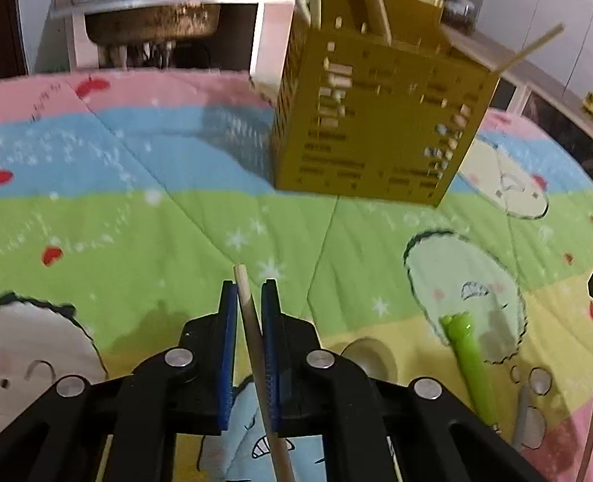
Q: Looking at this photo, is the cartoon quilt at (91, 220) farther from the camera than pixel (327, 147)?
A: no
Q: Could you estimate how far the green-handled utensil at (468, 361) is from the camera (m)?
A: Approximately 0.193 m.
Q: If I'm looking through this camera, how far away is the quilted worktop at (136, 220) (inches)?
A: 8.4 in from the camera.
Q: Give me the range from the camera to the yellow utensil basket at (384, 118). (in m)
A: It's roughly 0.229 m from the lens.
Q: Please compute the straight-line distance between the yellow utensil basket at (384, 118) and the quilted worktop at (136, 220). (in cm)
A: The distance is about 18.4 cm.
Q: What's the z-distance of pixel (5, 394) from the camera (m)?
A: I'd say 0.120 m.
